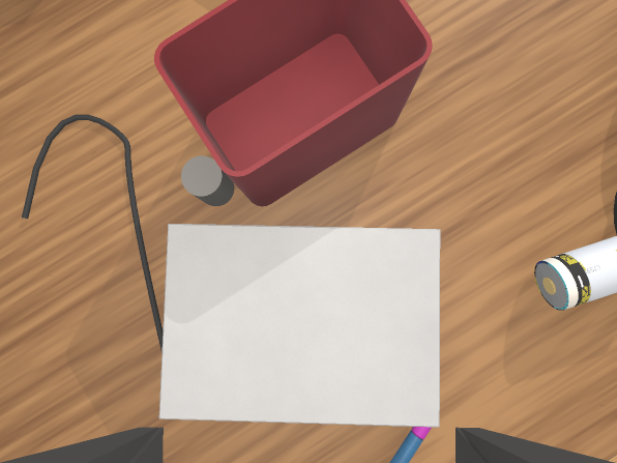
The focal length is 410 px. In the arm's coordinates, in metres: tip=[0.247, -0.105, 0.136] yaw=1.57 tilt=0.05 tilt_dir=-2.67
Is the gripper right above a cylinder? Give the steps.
Cylinder: pixel (207, 181)
Going straight down, the gripper lands at: (314, 364)
Gap right in the image ≈ -0.064 m
Gap up in the image ≈ 0.106 m
Image right, in the arm's axes = (cos(yaw), sin(yaw)) = (cos(1.57), sin(1.57)) = (0.001, 1.000)
Image up, in the arm's axes = (-sin(yaw), cos(yaw)) = (-1.000, 0.001)
Move = gap right × image right + gap up × image up = -0.064 × (0.001, 1.000) + 0.106 × (-1.000, 0.001) = (-0.106, -0.064) m
New position = tip + move = (0.247, -0.105) + (-0.106, -0.064) = (0.141, -0.169) m
Length of the move = √((-0.106)² + (-0.064)²) = 0.124 m
Lined up (within 0.02 m)? 0.124 ≥ 0.02, so no
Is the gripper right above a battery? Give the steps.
Battery: pixel (592, 271)
Going straight down, the gripper lands at: (314, 364)
Gap right in the image ≈ 0.166 m
Gap up in the image ≈ 0.052 m
Image right, in the arm's axes = (cos(yaw), sin(yaw)) = (cos(1.57), sin(1.57)) = (0.001, 1.000)
Image up, in the arm's axes = (-sin(yaw), cos(yaw)) = (-1.000, 0.001)
Move = gap right × image right + gap up × image up = 0.166 × (0.001, 1.000) + 0.052 × (-1.000, 0.001) = (-0.052, 0.166) m
New position = tip + move = (0.247, -0.105) + (-0.052, 0.166) = (0.195, 0.061) m
Length of the move = √((-0.052)² + 0.166²) = 0.174 m
Lined up (within 0.02 m)? 0.174 ≥ 0.02, so no
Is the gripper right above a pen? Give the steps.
Pen: pixel (400, 462)
Going straight down, the gripper lands at: (314, 364)
Gap right in the image ≈ 0.054 m
Gap up in the image ≈ -0.069 m
Image right, in the arm's axes = (cos(yaw), sin(yaw)) = (cos(1.57), sin(1.57)) = (0.001, 1.000)
Image up, in the arm's axes = (-sin(yaw), cos(yaw)) = (-1.000, 0.001)
Move = gap right × image right + gap up × image up = 0.054 × (0.001, 1.000) + (-0.069) × (-1.000, 0.001) = (0.069, 0.054) m
New position = tip + move = (0.247, -0.105) + (0.069, 0.054) = (0.316, -0.051) m
Length of the move = √(0.069² + 0.054²) = 0.088 m
Lined up (within 0.02 m)? 0.088 ≥ 0.02, so no
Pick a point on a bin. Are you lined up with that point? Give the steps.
Bin: pixel (293, 83)
Going straight down, the gripper lands at: (314, 364)
Gap right in the image ≈ -0.015 m
Gap up in the image ≈ 0.182 m
Image right, in the arm's axes = (cos(yaw), sin(yaw)) = (cos(1.57), sin(1.57)) = (0.001, 1.000)
Image up, in the arm's axes = (-sin(yaw), cos(yaw)) = (-1.000, 0.001)
Move = gap right × image right + gap up × image up = -0.015 × (0.001, 1.000) + 0.182 × (-1.000, 0.001) = (-0.182, -0.015) m
New position = tip + move = (0.247, -0.105) + (-0.182, -0.015) = (0.065, -0.120) m
Length of the move = √((-0.182)² + (-0.015)²) = 0.183 m
Lined up (within 0.02 m)? 0.183 ≥ 0.02, so no
